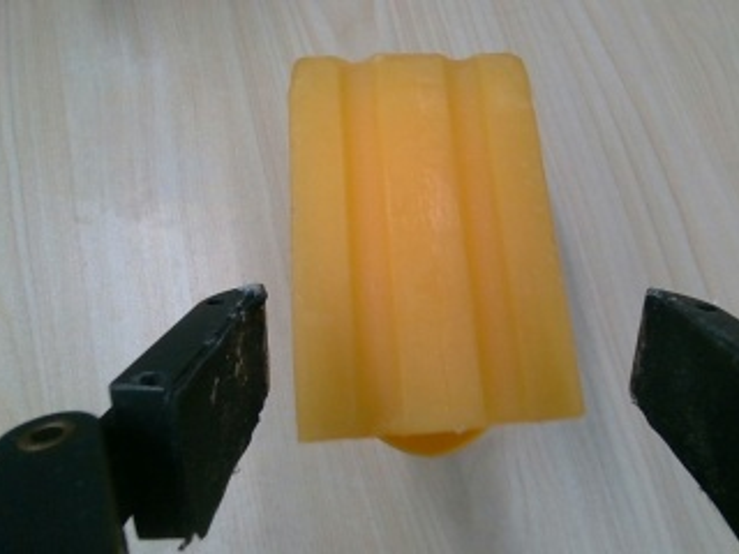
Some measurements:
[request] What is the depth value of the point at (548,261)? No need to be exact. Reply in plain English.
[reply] The point at (548,261) sits about 5 inches away.
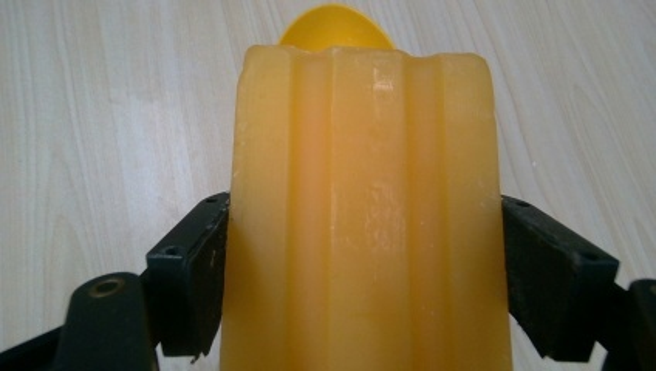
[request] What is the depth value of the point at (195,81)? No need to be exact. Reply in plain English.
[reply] The point at (195,81) sits about 9 inches away.
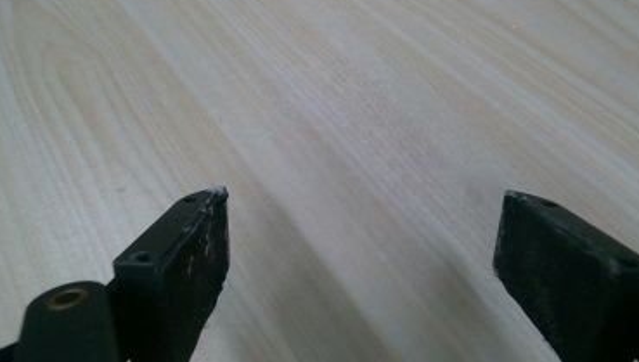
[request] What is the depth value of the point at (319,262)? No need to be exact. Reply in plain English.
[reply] The point at (319,262) sits about 5 inches away.
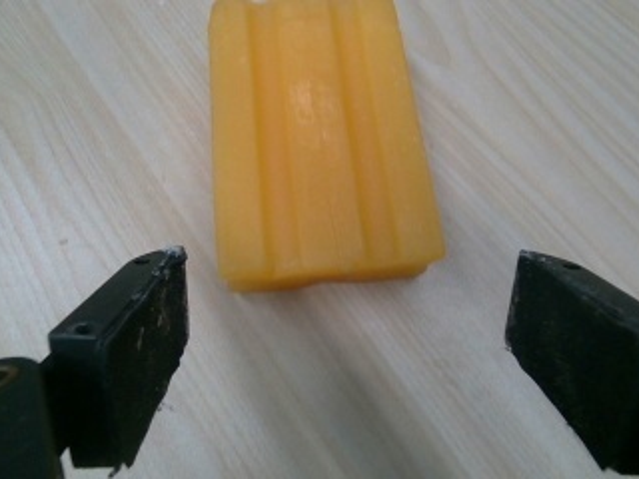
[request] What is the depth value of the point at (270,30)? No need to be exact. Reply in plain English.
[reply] The point at (270,30) sits about 6 inches away.
